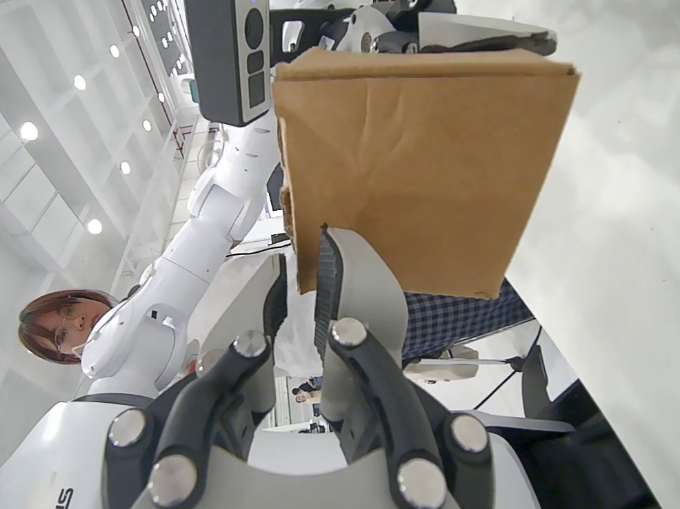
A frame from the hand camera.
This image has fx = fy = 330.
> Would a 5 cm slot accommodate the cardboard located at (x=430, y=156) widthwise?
No.
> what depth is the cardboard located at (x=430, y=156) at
10.8 cm.
